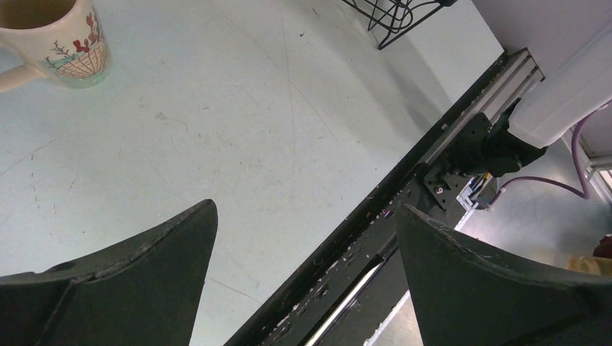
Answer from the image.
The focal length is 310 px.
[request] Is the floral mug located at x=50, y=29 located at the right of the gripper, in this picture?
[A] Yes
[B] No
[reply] B
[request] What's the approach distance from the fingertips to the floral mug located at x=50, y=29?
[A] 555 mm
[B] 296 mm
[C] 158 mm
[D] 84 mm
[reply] C
